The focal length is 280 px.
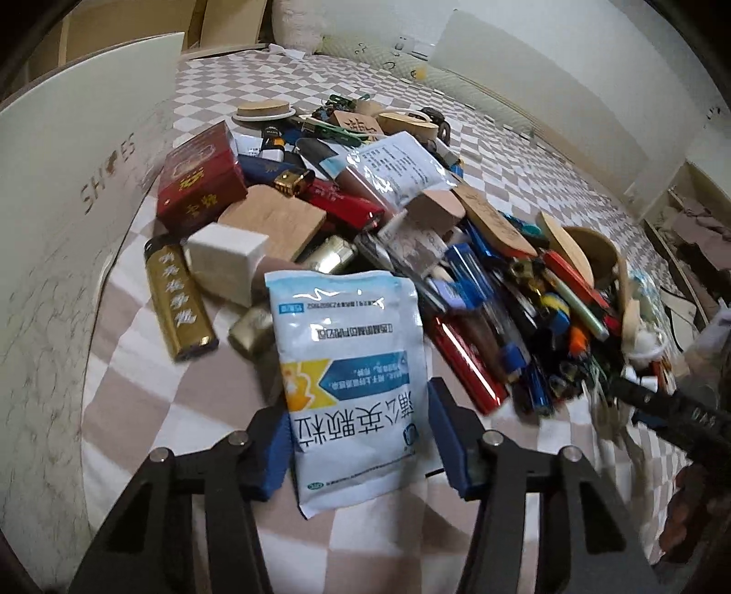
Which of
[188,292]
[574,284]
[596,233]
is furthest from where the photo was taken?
[596,233]

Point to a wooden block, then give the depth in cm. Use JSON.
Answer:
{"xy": [274, 220], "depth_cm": 14.5}

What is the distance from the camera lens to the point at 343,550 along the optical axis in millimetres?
80

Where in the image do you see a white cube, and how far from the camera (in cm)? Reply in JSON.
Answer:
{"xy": [226, 261], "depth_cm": 11.8}

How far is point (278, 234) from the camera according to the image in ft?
0.47

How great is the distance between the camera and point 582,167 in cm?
89.1

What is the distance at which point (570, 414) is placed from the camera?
15.5cm

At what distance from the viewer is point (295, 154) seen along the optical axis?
0.665 ft

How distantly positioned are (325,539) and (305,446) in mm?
41

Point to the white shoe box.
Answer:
[69, 229]

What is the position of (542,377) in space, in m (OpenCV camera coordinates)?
(0.116, 0.041, 0.150)

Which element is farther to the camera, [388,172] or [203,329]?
[388,172]

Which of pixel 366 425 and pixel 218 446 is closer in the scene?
pixel 218 446

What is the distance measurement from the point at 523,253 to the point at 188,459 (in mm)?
212

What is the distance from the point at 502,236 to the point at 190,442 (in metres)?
0.21

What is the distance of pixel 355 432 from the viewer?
9.9 cm

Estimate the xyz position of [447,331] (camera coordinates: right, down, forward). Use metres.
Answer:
(0.050, 0.011, 0.160)

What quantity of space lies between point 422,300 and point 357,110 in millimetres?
319

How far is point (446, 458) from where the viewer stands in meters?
0.08

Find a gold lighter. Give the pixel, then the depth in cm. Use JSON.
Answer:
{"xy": [178, 306], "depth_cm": 11.3}

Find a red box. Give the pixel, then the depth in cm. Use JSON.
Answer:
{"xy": [201, 178], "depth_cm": 12.7}

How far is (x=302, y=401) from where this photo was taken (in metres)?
0.09
